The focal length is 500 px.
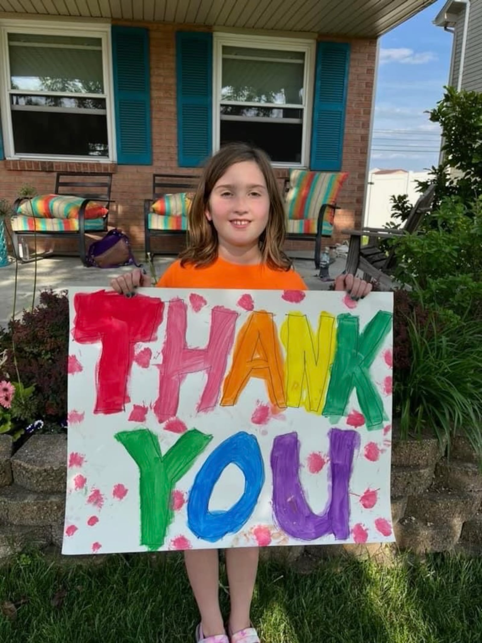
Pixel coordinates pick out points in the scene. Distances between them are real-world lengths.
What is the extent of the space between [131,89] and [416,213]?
4.18m

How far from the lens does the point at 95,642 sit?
54.2 inches

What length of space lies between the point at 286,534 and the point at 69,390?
68 cm

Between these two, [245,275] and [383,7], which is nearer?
[245,275]

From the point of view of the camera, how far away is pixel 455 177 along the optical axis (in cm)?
409

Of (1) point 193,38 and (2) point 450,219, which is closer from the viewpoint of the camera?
(2) point 450,219

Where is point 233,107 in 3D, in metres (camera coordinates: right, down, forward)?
(-0.10, -2.88, 6.72)

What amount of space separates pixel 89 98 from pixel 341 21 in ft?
10.7

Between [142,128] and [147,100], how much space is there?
34 cm

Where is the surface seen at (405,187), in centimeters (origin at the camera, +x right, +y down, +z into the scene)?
(771, -630, 2341)

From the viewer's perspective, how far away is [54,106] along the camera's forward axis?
6383 mm

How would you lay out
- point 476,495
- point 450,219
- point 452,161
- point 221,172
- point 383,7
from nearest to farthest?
1. point 221,172
2. point 476,495
3. point 450,219
4. point 452,161
5. point 383,7

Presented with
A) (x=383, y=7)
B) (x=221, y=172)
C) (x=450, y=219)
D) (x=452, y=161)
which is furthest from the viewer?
(x=383, y=7)

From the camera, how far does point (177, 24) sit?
6.12 m

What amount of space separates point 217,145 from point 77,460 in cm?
612

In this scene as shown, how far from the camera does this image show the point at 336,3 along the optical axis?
18.4 ft

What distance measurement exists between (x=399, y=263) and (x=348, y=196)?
4610 millimetres

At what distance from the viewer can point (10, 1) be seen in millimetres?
5625

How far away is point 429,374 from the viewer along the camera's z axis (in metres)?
1.79

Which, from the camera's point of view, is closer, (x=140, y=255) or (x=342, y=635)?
(x=342, y=635)

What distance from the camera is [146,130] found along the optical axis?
637 cm

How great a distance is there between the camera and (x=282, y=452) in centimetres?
135

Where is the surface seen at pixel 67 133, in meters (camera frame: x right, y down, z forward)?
(-2.24, -2.42, 6.44)
